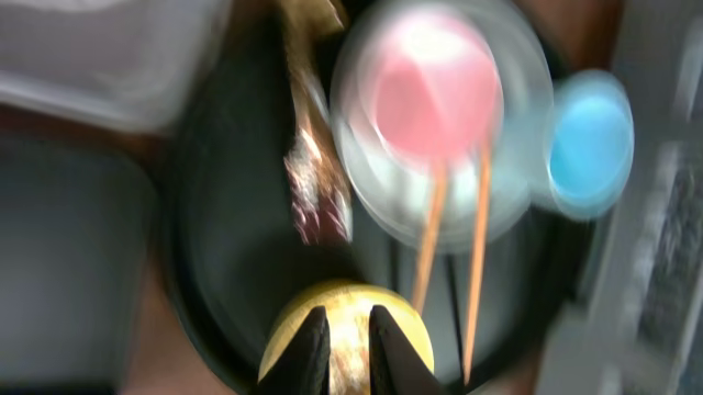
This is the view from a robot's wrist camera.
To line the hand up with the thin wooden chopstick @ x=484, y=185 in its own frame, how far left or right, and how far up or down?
112 mm right; 51 mm down.
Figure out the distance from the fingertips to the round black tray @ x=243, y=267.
176 mm.
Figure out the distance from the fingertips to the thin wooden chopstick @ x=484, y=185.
238 mm.
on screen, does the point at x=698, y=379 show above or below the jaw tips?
Below.
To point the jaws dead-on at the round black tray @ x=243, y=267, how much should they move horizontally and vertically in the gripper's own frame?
77 mm left; 83 mm down.
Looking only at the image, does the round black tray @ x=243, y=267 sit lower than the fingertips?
No.
